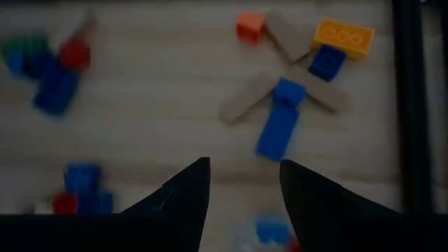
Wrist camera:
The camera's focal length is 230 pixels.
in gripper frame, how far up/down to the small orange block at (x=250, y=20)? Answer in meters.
up by 0.081
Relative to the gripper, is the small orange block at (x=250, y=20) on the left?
No.
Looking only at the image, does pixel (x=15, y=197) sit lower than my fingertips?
Yes.
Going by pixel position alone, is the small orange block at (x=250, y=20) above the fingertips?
Yes.
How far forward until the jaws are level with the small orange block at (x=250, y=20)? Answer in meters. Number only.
0.215
